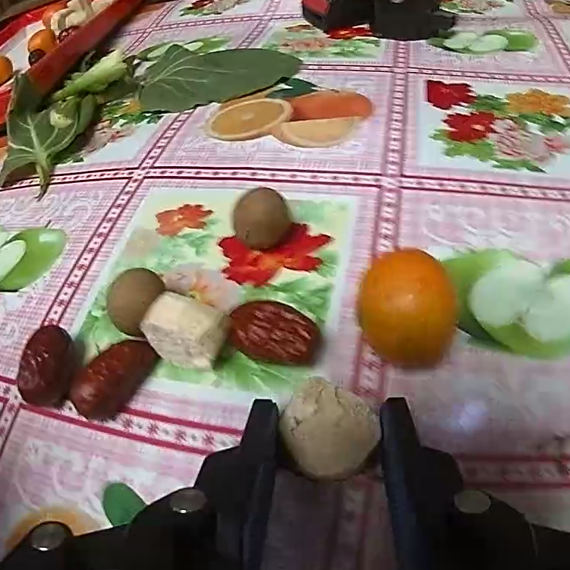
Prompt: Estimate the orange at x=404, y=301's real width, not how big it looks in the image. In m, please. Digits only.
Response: 0.028

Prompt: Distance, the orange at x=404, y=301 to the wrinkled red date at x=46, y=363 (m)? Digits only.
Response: 0.112

